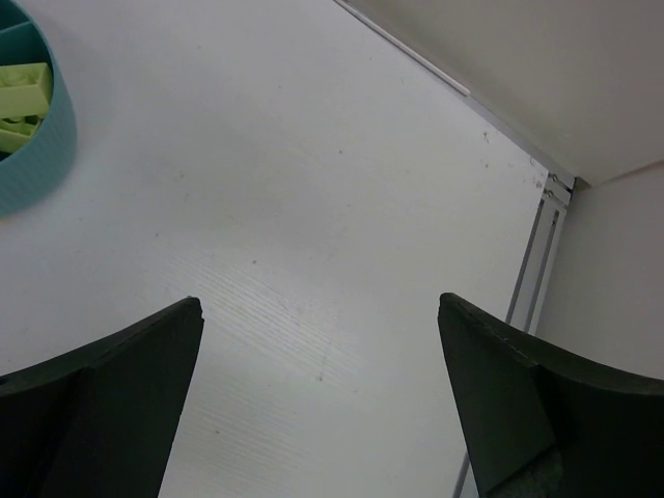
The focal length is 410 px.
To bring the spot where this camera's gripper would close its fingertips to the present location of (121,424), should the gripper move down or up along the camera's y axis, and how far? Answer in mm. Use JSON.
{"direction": "down", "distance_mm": 21}

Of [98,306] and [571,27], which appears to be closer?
[98,306]

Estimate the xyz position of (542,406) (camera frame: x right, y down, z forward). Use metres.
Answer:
(0.038, 0.028, 0.075)

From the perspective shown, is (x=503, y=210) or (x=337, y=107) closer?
(x=337, y=107)

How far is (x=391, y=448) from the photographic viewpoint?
38.8 cm

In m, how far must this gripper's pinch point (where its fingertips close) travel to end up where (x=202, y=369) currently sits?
0.233

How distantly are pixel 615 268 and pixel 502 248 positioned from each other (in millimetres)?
135

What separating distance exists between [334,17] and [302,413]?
436mm

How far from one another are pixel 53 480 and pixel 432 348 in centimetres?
39.3

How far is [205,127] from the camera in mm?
389

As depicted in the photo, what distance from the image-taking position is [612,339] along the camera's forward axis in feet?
1.440

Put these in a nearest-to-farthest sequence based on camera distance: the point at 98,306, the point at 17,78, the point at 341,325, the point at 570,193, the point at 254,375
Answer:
the point at 17,78 < the point at 98,306 < the point at 254,375 < the point at 341,325 < the point at 570,193

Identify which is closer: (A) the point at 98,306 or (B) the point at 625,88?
(A) the point at 98,306

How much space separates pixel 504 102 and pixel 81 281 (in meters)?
0.532

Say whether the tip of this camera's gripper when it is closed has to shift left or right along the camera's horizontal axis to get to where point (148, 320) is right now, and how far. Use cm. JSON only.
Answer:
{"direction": "left", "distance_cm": 4.8}

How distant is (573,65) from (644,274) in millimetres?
249

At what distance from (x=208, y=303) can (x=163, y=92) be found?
20.2 cm

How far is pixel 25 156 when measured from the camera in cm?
24.9

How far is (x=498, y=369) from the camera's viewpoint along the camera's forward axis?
94 millimetres

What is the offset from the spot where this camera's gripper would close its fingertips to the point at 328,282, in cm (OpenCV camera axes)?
(0.0, 1.1, 25.2)

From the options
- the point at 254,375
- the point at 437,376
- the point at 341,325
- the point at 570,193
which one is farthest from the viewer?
the point at 570,193

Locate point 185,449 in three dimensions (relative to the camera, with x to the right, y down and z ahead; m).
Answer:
(-0.119, 0.158, 0.324)

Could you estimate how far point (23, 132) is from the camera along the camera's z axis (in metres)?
0.264

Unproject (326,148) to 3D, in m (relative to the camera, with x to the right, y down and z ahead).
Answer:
(-0.008, -0.109, 0.434)

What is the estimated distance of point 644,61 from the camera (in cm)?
42.9

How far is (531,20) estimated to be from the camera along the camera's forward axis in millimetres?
444

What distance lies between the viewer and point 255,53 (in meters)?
0.427
